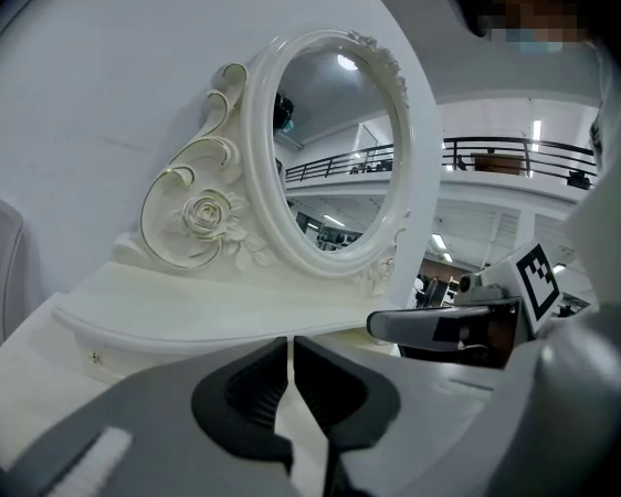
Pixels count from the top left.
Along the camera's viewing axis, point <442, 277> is 5087 mm out.
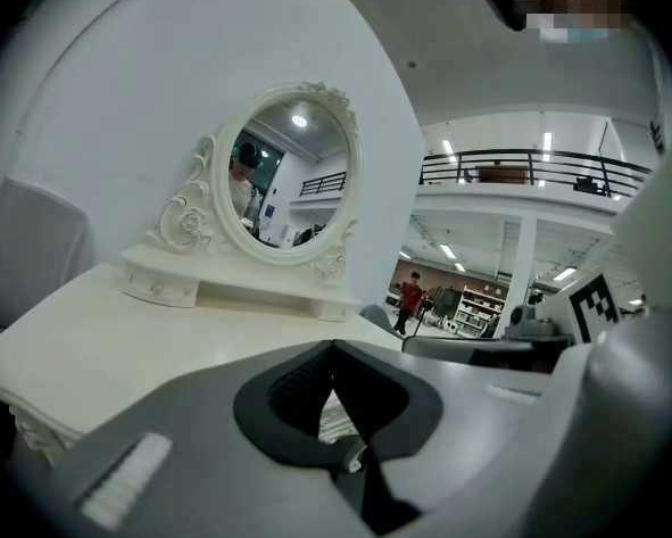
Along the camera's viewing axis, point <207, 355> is 234 mm out.
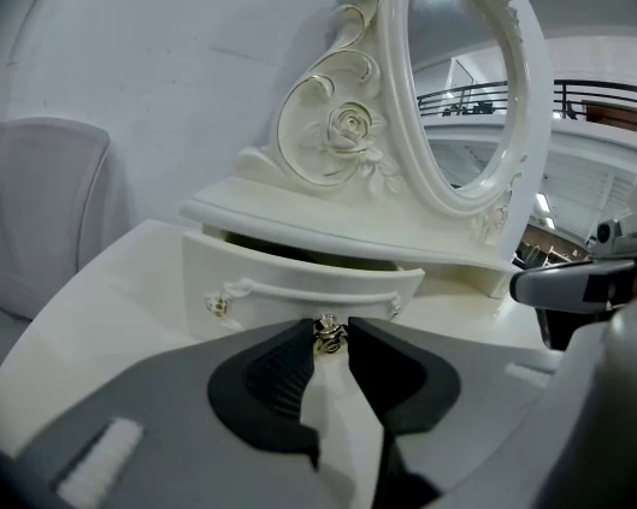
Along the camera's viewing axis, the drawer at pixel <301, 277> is 104 mm out.
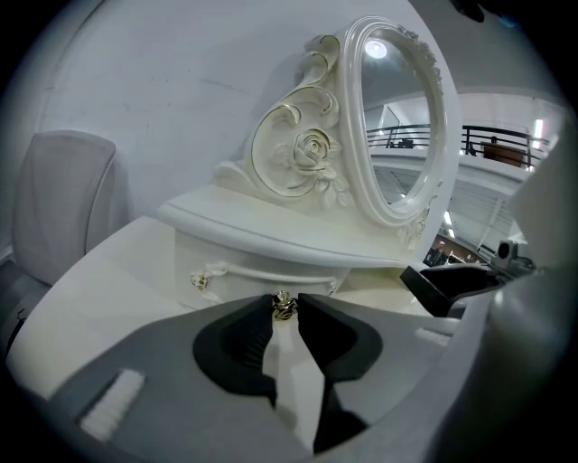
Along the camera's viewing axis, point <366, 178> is 227 mm out.
